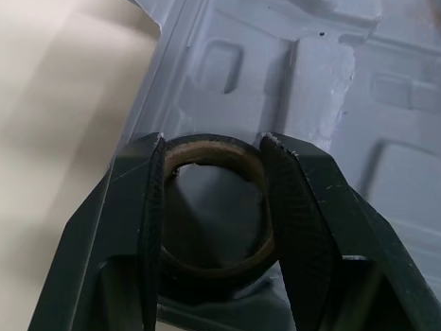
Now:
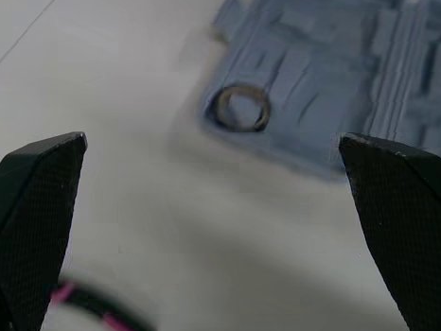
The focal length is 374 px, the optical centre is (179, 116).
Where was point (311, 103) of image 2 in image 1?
[377, 168]
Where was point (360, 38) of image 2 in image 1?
[427, 7]
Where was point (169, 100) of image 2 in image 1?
[17, 191]
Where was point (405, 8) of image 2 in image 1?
out of view
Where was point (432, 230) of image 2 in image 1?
on the gripper
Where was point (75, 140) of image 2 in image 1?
on the gripper
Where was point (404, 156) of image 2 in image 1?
on the gripper
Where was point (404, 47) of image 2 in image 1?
out of view
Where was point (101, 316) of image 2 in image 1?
out of view
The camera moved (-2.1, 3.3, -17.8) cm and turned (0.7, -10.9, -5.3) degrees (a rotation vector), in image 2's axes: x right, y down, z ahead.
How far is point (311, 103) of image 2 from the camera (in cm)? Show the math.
Match in image 1: (377, 168)
Lens distortion: small
Without the rotation = (377, 168) rotated by (-0.7, 10.9, 5.3) degrees = (473, 204)
Parallax in x = 473 − 311 = 162 px
Pixels from centre = 473 − 179 = 294 px
Depth = (focal length × move right − pixels from centre × move ahead) ÷ parallax = (374 × (-2.1) − 294 × (-17.8)) ÷ 162 = (-785.4 − (-5233.2)) ÷ 162 = 4447.8 ÷ 162 = 27.5 cm
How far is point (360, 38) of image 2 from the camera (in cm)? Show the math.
Match in image 1: (427, 7)
Lens distortion: too large to triangulate
Depth ≈ 30.1 cm
